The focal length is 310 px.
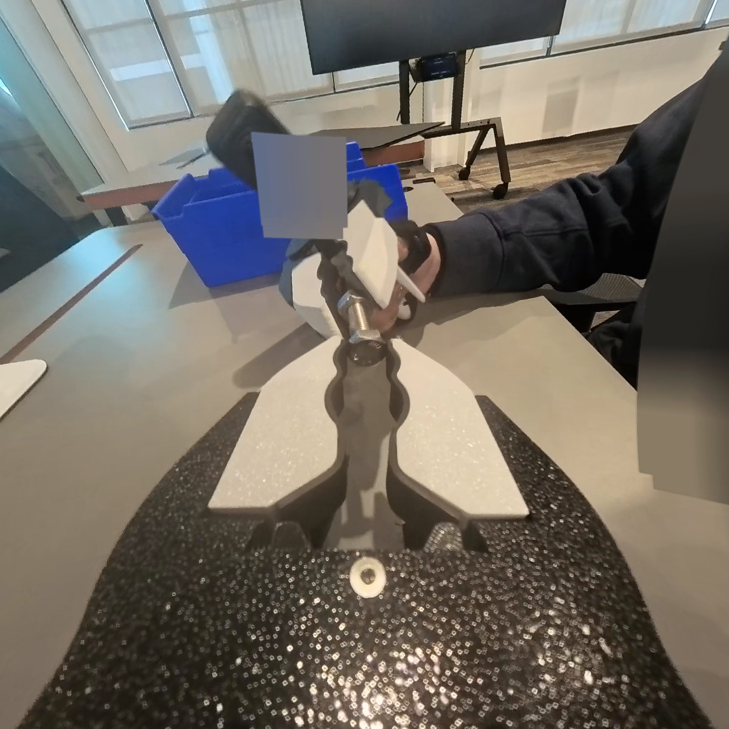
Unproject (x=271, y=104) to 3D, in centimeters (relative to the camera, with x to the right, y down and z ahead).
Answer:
(-96.9, -270.5, 317.8)

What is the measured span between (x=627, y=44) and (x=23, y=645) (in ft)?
16.341

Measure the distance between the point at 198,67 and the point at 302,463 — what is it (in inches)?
174.08

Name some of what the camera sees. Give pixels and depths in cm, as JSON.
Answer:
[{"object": "blue plastic bin", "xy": [221, 236], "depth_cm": 36.7}, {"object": "silver bolt", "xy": [357, 317], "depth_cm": 13.7}, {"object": "grey table", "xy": [118, 374], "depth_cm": 30.0}, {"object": "dark sleeve", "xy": [552, 236], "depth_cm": 29.7}]

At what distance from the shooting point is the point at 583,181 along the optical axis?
310 millimetres

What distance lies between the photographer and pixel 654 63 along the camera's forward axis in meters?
3.000

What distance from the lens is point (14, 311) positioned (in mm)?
437

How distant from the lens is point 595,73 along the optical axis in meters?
3.028

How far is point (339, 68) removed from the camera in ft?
6.777

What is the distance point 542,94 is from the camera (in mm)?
3108

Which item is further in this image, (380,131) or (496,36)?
(496,36)

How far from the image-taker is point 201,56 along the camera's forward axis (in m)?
2.936

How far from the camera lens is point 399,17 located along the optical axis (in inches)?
75.44

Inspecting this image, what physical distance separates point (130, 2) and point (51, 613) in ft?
14.996

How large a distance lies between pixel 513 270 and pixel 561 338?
0.088 m

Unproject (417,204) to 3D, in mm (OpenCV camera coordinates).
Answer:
(96, -289, 552)

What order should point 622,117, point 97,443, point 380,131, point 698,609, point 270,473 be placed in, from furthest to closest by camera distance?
point 622,117 → point 380,131 → point 97,443 → point 698,609 → point 270,473

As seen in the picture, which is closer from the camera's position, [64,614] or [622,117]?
[64,614]
